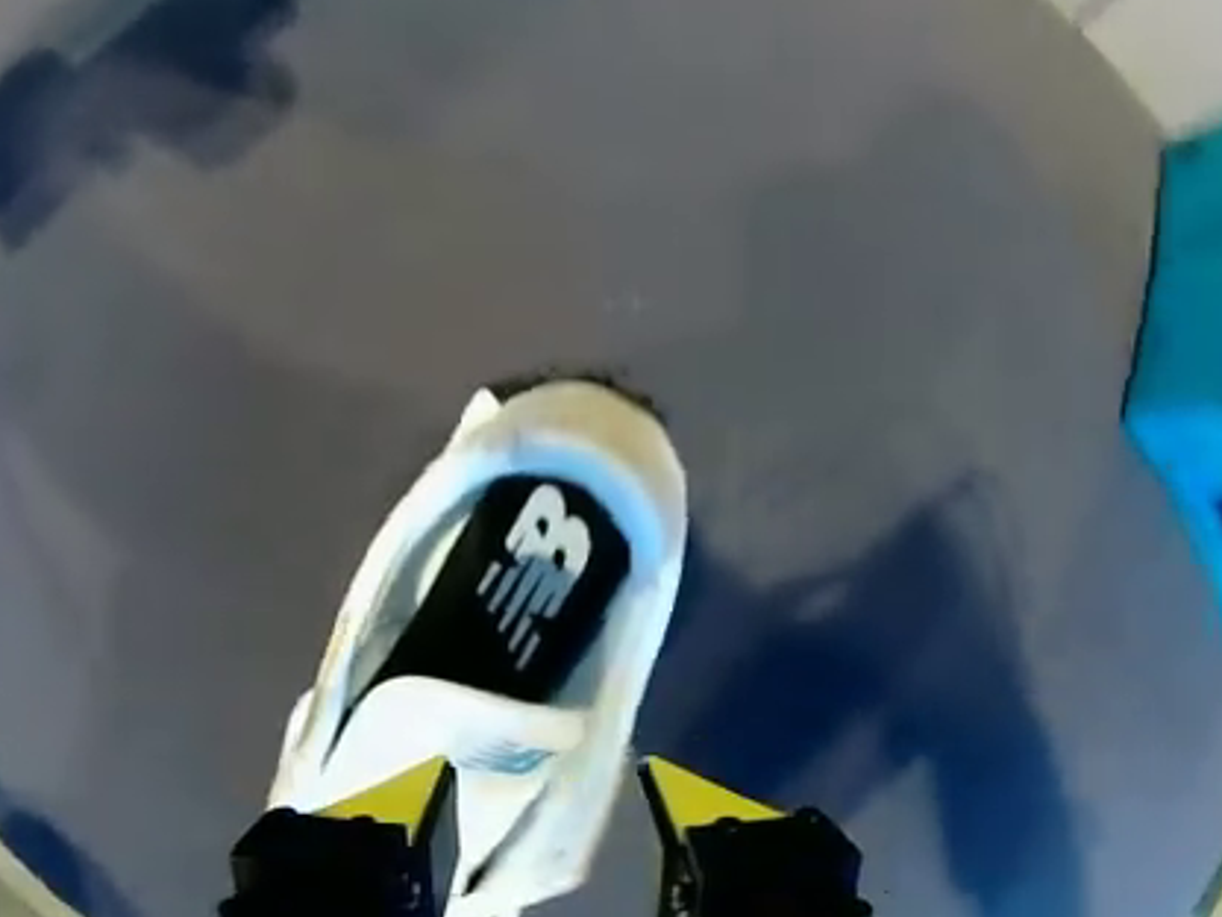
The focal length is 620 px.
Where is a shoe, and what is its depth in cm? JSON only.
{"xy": [497, 633], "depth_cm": 21.0}
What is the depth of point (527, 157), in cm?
23.6
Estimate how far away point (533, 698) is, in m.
0.210
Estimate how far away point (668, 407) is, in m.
0.249
